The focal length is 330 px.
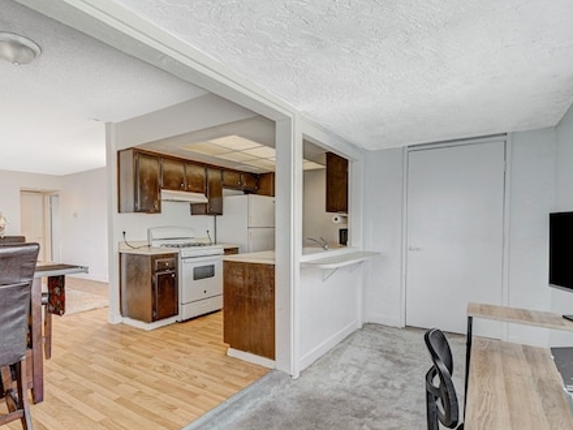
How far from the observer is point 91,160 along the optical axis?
19.5 feet

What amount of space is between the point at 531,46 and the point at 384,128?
150 centimetres

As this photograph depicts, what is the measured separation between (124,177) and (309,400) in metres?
3.14

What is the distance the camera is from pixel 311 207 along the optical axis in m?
5.55

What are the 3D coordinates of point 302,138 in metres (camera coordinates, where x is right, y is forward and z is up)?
(0.13, 2.94, 0.66)

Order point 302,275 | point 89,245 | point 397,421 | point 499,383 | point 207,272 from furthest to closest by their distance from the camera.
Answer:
point 89,245, point 207,272, point 302,275, point 397,421, point 499,383

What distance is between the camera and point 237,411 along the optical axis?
6.89 ft

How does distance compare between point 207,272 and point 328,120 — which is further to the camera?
point 207,272

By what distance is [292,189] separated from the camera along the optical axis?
2651 millimetres

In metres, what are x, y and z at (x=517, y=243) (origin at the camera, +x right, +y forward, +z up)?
(2.28, 3.47, -0.29)

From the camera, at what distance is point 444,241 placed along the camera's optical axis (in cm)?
382

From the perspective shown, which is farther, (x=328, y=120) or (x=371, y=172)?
(x=371, y=172)

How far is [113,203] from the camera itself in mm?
3881

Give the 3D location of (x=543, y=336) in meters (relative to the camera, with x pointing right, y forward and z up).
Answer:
(2.46, 3.33, -1.18)

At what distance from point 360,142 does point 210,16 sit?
265cm

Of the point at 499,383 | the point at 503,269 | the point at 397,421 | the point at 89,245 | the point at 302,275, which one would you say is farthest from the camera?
the point at 89,245

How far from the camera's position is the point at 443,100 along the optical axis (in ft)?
8.40

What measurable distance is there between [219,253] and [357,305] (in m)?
1.91

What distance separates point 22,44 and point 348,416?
10.5 feet

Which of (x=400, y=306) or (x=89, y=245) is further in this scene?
(x=89, y=245)

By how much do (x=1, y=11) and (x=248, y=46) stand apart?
1.43 metres

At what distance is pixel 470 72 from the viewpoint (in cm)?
209

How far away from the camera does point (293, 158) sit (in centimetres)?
267
